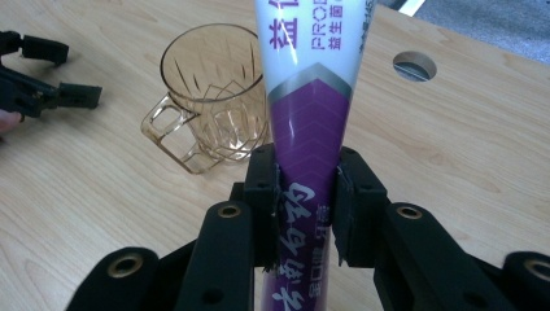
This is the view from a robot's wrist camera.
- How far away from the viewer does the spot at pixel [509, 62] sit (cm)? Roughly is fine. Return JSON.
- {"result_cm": 33}
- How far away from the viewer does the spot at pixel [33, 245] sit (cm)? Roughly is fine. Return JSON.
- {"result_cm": 24}
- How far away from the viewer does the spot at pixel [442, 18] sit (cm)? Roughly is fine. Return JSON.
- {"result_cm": 123}
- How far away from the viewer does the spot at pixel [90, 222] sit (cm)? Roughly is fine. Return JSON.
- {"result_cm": 25}
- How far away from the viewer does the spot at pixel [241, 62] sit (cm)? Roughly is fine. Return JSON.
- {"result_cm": 25}
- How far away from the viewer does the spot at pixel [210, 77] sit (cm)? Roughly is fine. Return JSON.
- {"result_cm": 26}
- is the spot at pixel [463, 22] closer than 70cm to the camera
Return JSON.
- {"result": false}
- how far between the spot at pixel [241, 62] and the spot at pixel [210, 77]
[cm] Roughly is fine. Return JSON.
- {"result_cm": 3}
